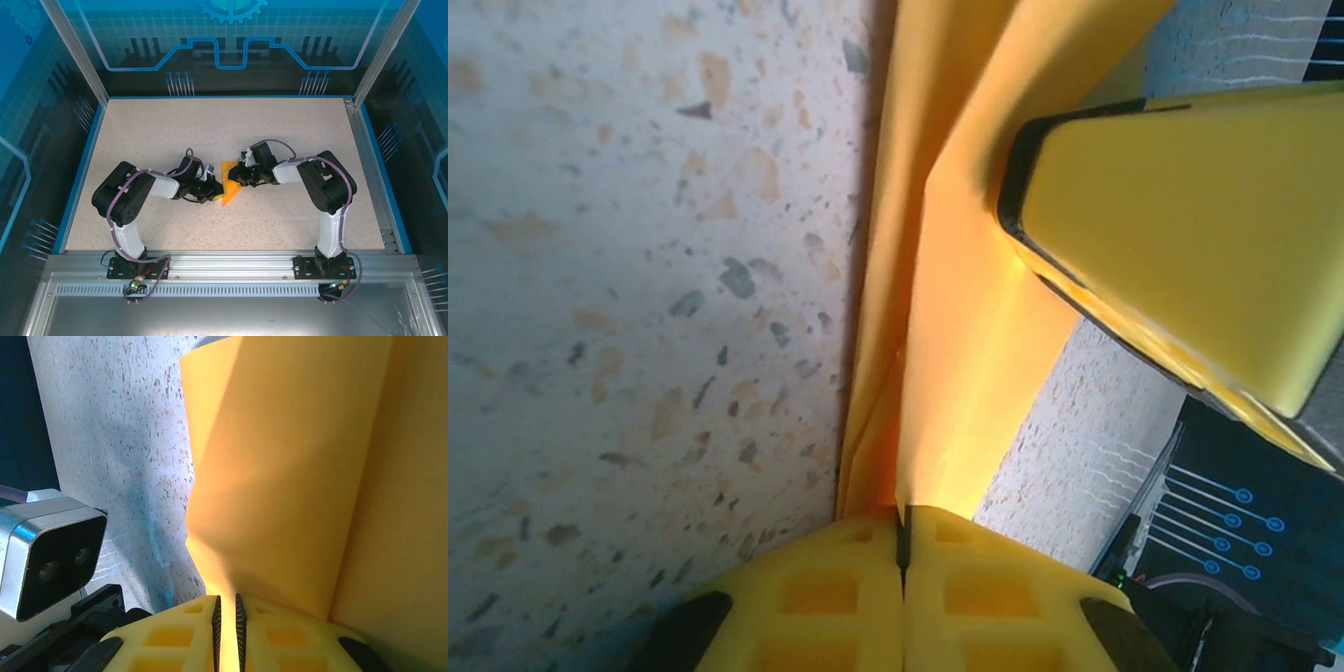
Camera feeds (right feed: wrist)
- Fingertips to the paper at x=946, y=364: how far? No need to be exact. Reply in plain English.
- My estimate: 30 mm.
